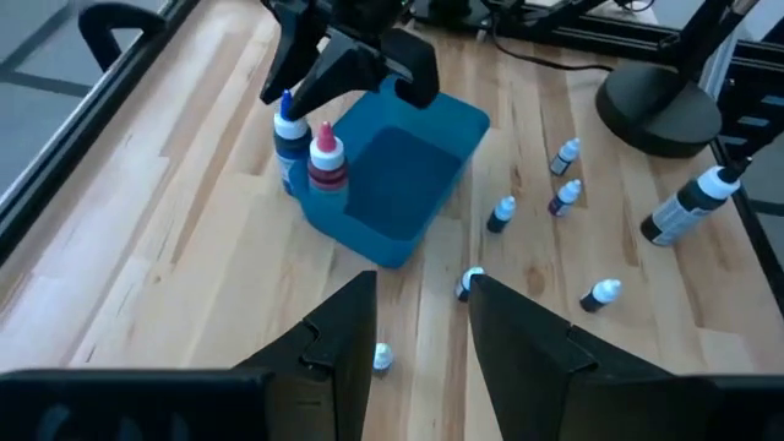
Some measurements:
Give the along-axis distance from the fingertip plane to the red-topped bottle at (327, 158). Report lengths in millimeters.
216 millimetres.
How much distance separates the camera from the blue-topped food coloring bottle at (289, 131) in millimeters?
330 millimetres.
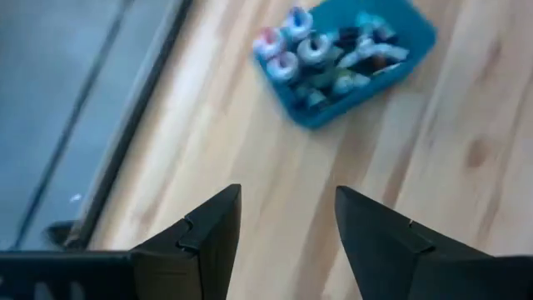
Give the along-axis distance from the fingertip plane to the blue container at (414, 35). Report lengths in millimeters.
239 millimetres.
